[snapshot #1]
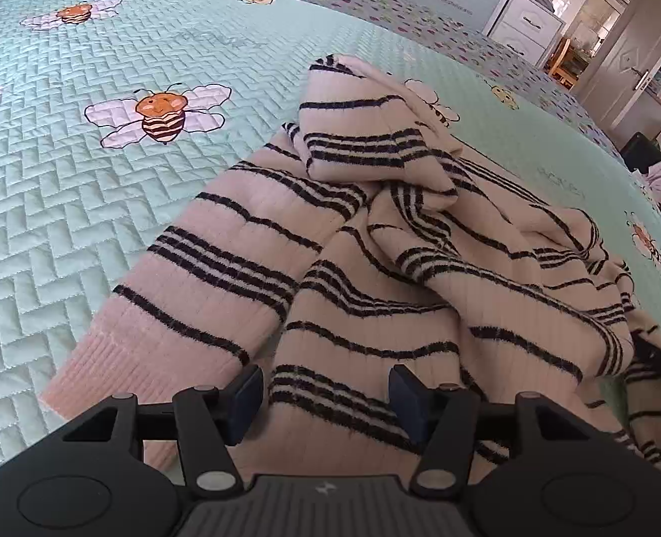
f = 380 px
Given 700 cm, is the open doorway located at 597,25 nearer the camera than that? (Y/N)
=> Y
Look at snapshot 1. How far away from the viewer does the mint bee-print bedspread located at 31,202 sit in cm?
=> Maybe 19.8 cm.
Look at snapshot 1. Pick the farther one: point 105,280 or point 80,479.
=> That's point 105,280.
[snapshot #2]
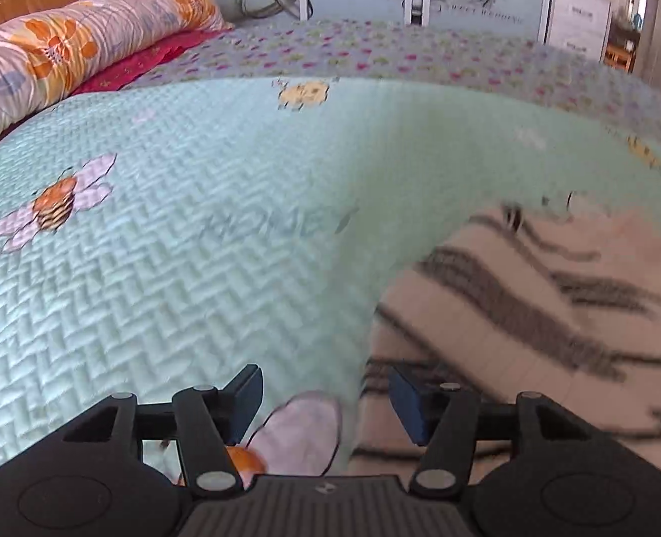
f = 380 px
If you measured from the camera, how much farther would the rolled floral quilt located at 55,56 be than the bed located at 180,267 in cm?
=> 22.9 cm behind.
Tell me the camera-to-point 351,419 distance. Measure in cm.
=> 18.9 cm or so.
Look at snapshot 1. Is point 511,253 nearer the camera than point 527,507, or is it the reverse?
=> It looks like point 527,507 is nearer.
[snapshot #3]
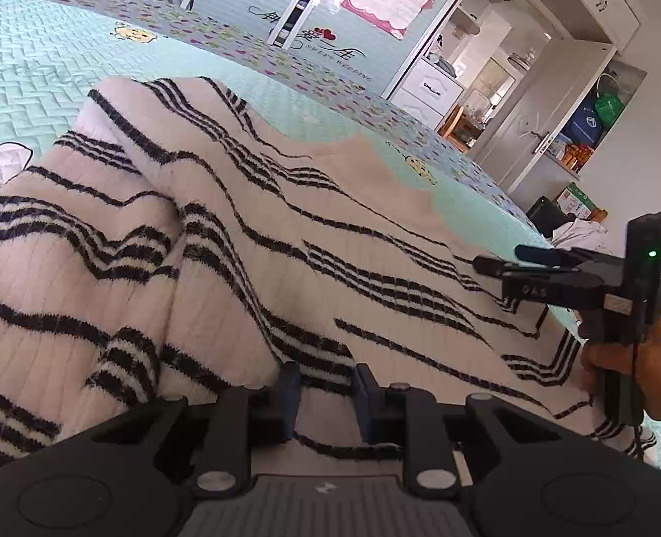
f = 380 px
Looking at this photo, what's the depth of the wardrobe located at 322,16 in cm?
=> Its depth is about 180.9 cm.
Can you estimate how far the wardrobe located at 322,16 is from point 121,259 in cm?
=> 221.5 cm or so.
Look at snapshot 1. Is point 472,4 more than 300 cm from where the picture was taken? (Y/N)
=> N
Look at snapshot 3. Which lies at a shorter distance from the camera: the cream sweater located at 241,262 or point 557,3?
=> Pretty sure it's the cream sweater located at 241,262.
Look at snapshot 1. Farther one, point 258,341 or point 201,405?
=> Point 258,341 is deeper.
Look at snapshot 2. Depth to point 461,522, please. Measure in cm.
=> It's roughly 4.8 cm from the lens.
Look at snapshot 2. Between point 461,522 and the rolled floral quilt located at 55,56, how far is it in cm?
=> Close to 86.1 cm.
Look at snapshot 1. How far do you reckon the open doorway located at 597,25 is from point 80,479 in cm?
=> Close to 608.6 cm.
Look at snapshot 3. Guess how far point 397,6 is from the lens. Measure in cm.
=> Its depth is about 178.7 cm.
